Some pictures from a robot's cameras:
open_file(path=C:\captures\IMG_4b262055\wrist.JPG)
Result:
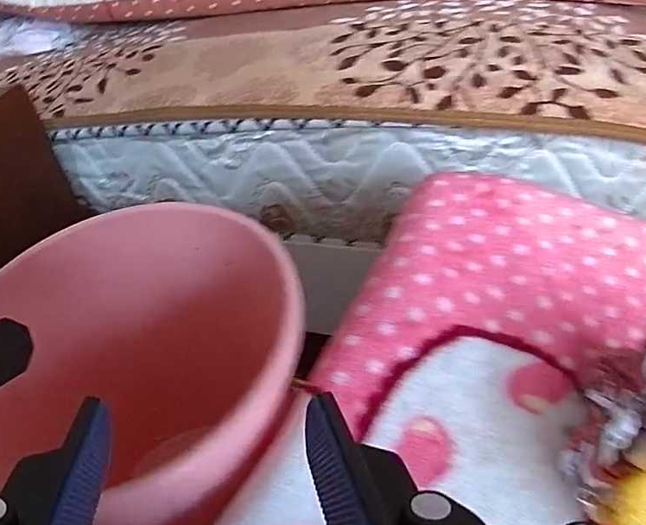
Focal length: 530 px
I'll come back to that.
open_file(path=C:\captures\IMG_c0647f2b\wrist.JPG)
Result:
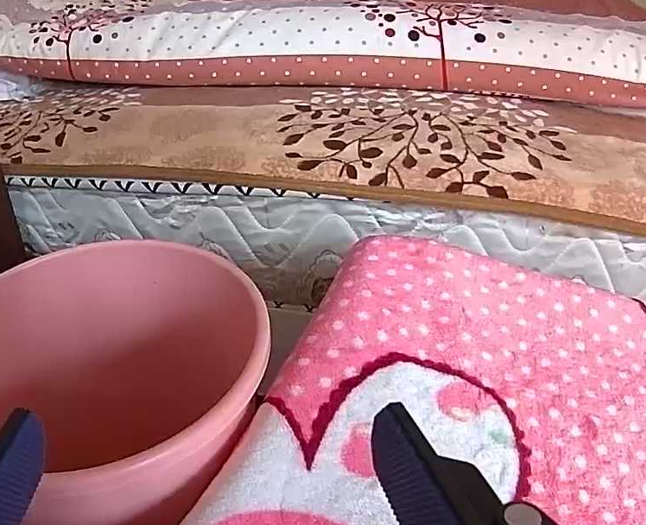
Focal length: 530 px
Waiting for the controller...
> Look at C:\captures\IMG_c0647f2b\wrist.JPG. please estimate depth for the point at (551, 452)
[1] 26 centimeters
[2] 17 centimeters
[1] 26 centimeters
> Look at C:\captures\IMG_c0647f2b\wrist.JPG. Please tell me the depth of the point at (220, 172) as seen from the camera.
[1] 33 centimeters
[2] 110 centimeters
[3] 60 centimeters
[3] 60 centimeters
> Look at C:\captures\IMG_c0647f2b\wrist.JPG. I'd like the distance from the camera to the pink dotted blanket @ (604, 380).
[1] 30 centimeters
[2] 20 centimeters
[1] 30 centimeters
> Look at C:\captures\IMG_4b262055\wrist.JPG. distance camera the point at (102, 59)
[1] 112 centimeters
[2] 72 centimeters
[2] 72 centimeters
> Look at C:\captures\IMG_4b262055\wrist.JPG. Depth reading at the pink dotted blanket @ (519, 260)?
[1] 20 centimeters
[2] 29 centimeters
[2] 29 centimeters
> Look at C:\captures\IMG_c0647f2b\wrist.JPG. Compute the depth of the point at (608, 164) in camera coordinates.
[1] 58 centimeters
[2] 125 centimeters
[1] 58 centimeters
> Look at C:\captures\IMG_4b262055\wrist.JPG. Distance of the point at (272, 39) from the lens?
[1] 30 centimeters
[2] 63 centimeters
[2] 63 centimeters
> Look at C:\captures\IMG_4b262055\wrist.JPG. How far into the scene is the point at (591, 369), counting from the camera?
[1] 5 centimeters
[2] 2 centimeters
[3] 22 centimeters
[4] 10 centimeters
[3] 22 centimeters
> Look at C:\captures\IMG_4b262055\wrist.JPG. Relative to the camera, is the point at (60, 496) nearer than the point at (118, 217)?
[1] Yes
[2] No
[1] Yes
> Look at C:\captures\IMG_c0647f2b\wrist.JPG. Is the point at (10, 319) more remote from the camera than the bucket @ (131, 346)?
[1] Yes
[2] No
[2] No
